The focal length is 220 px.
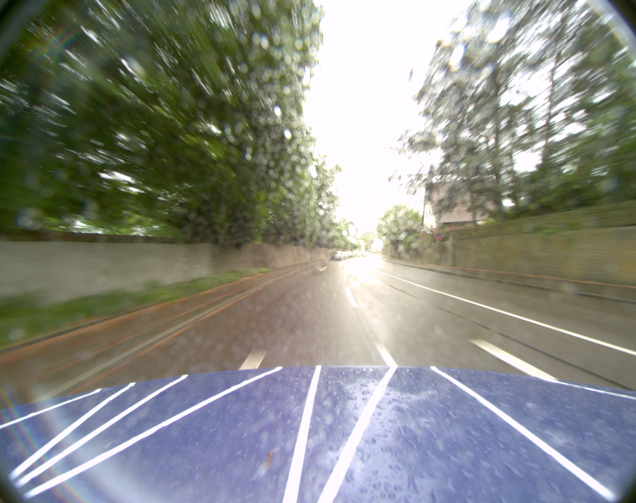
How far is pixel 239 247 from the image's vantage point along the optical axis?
1422 centimetres

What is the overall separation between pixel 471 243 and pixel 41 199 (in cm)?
1911

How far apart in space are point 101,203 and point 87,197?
3.00 feet

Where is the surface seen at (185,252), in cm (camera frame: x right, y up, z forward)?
(-636, 7, 1060)

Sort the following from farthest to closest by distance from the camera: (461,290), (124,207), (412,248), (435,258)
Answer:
(412,248)
(435,258)
(124,207)
(461,290)

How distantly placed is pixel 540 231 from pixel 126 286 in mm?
17526

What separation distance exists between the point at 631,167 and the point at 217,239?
1763cm

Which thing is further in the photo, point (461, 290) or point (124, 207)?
point (124, 207)

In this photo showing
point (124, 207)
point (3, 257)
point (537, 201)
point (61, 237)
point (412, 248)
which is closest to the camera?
point (3, 257)

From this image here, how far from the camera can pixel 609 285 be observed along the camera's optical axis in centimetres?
781

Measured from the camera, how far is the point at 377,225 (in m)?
41.5

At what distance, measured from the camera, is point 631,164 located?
808cm

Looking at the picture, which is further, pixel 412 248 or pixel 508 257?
pixel 412 248

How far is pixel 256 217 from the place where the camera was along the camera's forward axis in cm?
1088

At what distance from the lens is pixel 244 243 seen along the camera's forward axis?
1394 cm

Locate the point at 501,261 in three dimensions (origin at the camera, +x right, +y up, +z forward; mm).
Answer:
(10159, -425, 12466)

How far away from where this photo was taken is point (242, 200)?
1297cm

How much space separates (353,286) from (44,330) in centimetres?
916

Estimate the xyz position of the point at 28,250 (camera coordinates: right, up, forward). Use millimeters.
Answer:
(-7462, 82, 5722)

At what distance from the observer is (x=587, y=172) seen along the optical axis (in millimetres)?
8700

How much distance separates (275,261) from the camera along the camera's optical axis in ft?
69.3

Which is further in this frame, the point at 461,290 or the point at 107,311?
the point at 461,290

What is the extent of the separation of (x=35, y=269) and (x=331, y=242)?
4152cm
